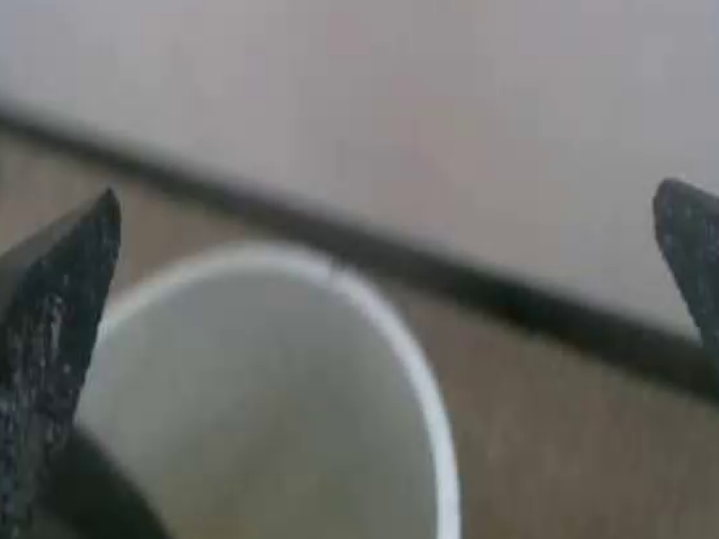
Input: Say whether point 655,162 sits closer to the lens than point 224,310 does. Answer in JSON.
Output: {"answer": false}
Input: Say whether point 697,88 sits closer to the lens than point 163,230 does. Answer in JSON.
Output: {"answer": true}
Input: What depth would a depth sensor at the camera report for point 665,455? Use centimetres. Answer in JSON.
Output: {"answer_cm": 57}
